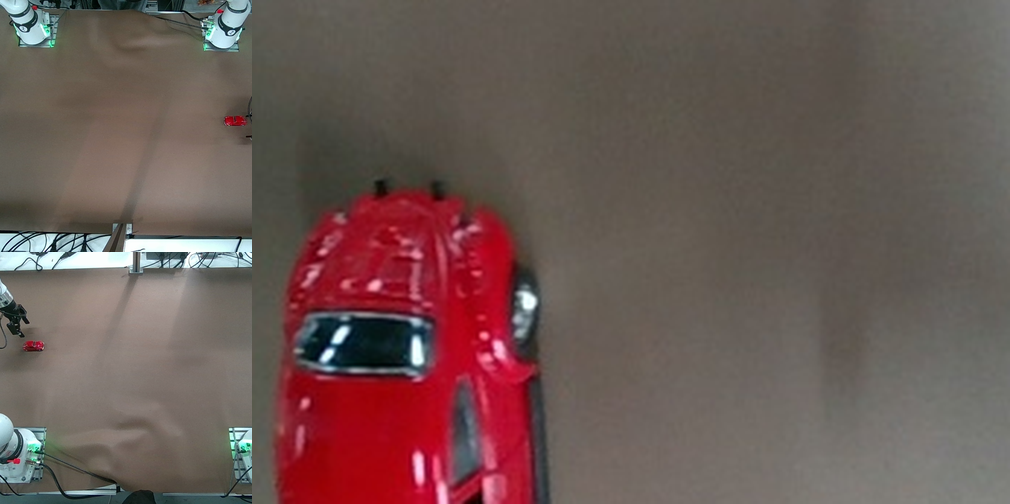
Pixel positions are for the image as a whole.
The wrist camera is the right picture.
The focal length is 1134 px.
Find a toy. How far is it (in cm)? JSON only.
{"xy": [413, 449], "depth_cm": 19.4}
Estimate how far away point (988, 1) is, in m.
0.184
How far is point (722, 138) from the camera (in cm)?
20.1
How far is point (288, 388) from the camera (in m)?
0.199
